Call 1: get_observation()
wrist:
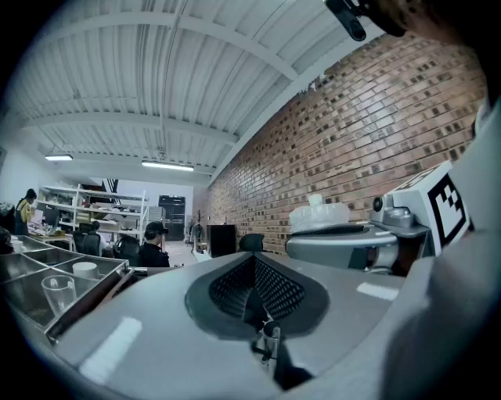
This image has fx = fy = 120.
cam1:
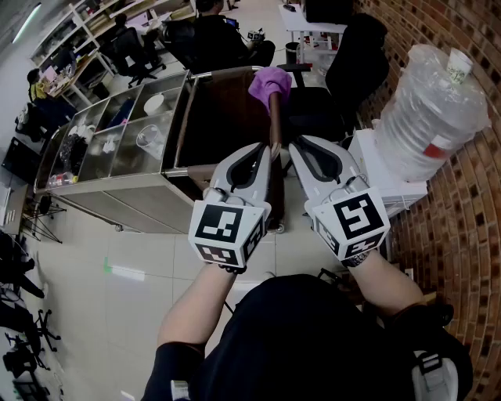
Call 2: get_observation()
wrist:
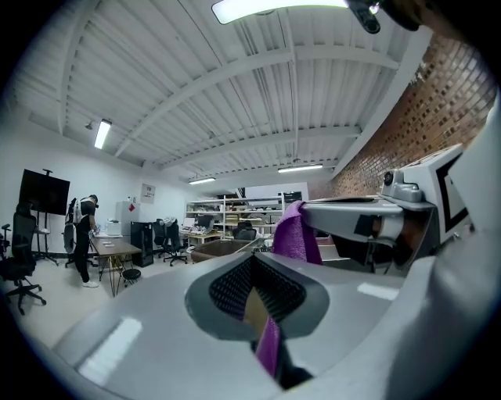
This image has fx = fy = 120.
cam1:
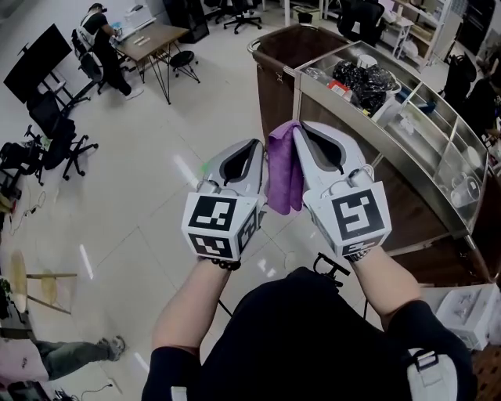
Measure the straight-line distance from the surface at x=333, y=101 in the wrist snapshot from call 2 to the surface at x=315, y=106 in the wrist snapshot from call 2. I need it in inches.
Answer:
16.6 inches
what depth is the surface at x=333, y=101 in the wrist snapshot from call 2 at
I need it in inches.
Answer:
71.9 inches
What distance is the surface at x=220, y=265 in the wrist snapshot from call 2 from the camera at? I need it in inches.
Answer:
3.0 inches
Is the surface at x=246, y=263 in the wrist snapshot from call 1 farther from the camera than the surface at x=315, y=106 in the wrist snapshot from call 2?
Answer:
no
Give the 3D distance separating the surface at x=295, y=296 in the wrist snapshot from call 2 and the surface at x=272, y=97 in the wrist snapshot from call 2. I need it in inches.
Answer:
106.0 inches
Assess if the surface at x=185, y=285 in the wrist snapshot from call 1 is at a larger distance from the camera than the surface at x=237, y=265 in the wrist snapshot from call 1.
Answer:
no
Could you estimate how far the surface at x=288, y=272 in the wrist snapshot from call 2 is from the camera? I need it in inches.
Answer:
2.7 inches
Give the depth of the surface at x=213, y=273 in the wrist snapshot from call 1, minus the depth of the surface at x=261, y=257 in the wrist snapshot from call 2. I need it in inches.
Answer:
-1.1 inches
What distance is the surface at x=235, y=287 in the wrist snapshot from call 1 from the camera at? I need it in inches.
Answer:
2.9 inches
